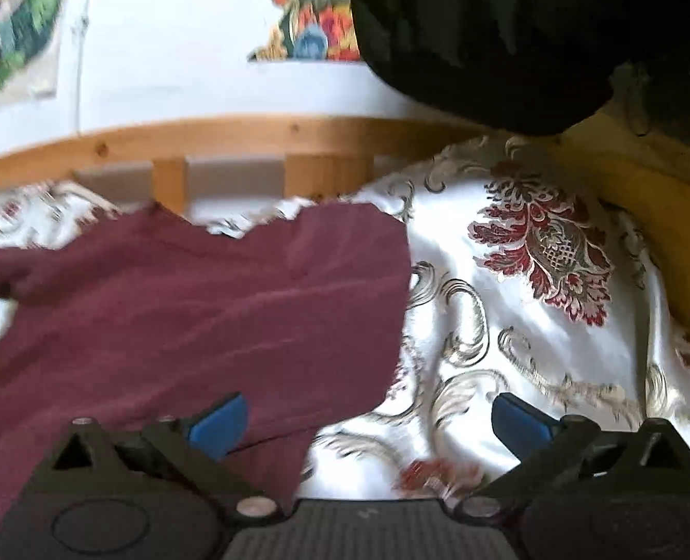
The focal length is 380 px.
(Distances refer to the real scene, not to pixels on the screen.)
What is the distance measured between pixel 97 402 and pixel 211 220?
30.4 cm

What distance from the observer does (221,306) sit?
30.3 centimetres

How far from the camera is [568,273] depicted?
292 mm

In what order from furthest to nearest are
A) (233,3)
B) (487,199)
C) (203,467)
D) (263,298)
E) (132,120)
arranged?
(132,120), (233,3), (487,199), (263,298), (203,467)

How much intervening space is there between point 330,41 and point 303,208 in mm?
274

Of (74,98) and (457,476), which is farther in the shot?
(74,98)

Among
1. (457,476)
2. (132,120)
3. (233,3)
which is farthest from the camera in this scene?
(132,120)

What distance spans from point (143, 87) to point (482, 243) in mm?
532

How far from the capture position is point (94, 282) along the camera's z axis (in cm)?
33.3

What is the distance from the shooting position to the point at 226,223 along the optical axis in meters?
0.459

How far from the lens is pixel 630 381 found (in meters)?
0.218

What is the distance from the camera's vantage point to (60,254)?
34.4cm

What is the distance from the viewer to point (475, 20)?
0.724 ft

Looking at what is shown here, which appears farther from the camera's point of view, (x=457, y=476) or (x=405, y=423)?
(x=405, y=423)

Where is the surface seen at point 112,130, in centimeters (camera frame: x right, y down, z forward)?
(-33.1, -21.5, 44.1)

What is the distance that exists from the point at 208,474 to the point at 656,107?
1.315ft

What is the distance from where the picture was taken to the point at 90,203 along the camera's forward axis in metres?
0.455

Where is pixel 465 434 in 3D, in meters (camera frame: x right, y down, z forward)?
(0.071, 0.091, 0.207)

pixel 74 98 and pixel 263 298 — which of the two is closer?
pixel 263 298

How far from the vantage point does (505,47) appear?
0.741 feet

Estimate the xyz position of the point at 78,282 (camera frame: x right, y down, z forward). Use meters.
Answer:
(-0.278, -0.002, 0.330)

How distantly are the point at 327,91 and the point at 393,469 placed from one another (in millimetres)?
501

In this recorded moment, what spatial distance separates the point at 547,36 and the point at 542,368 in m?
0.241
